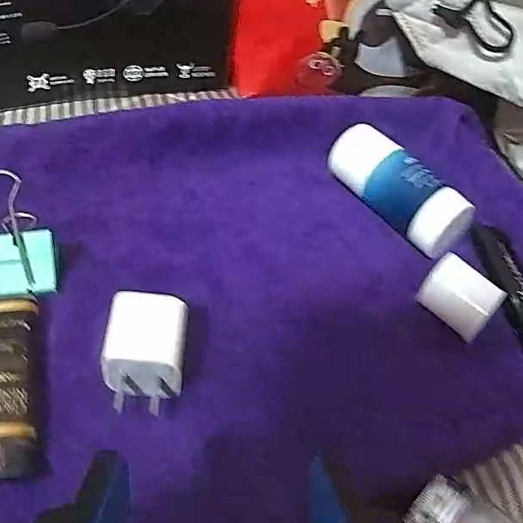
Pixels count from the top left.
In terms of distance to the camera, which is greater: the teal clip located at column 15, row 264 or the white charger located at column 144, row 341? teal clip
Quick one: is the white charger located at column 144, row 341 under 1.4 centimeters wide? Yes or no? no
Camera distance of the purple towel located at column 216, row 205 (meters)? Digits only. 0.262
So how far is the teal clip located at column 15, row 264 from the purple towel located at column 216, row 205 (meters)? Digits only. 0.104
